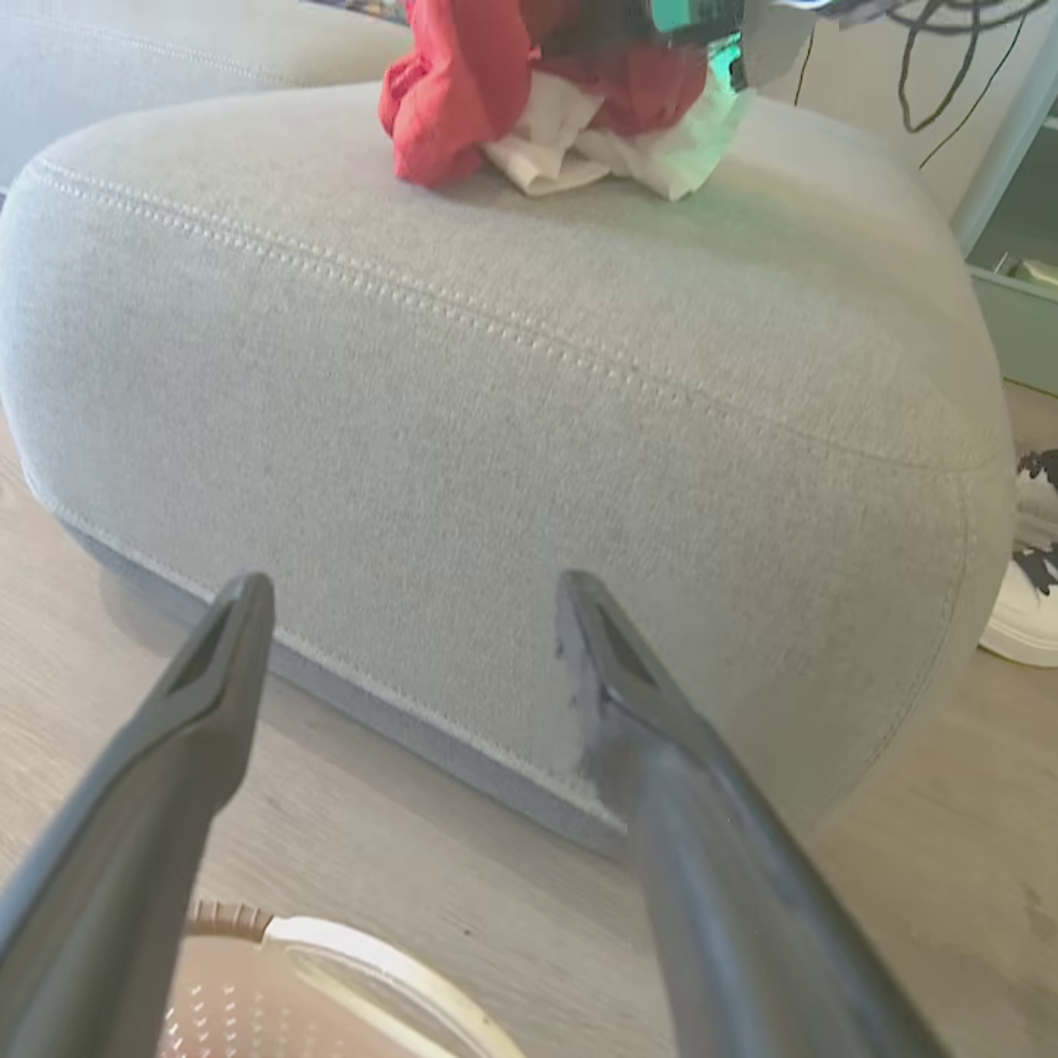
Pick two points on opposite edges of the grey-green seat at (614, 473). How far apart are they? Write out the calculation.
Physical size ≈ 54.4 cm
Opposite edges: (17, 445), (1011, 493)
Apparent size = √((1011 − 17)² + (493 − 445)²) = 995 px
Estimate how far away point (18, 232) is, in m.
0.400
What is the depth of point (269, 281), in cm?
33.8
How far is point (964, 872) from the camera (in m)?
0.518
